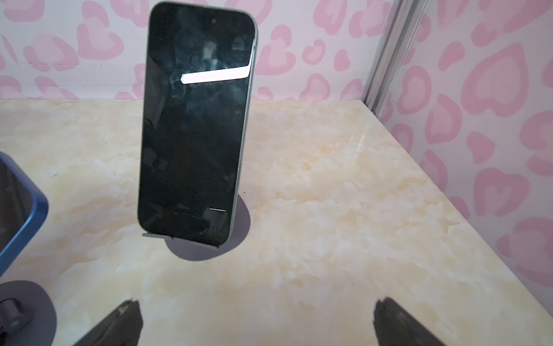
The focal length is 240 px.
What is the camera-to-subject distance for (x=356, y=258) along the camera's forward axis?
22.3 cm

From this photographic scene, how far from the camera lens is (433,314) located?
0.20 m

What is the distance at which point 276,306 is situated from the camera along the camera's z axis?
7.23 inches

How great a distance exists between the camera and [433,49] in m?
0.38

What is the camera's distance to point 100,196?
0.23 m

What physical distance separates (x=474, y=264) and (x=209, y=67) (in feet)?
0.91

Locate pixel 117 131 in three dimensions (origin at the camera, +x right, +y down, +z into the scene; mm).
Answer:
(-217, -53, 312)

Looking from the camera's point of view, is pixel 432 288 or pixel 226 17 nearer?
pixel 226 17

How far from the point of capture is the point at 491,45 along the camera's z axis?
30.7 cm

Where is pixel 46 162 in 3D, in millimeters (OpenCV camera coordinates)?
(-264, -11, 256)

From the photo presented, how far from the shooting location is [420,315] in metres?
0.19

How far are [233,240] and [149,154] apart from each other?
0.336 ft

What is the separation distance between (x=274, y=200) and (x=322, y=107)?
0.23 m

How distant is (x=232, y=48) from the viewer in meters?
0.15

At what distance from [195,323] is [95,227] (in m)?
0.13

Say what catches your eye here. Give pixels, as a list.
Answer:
- dark round stand (238, 228)

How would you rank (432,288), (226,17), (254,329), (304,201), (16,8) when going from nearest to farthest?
(226,17)
(254,329)
(432,288)
(304,201)
(16,8)

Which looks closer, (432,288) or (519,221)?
(432,288)
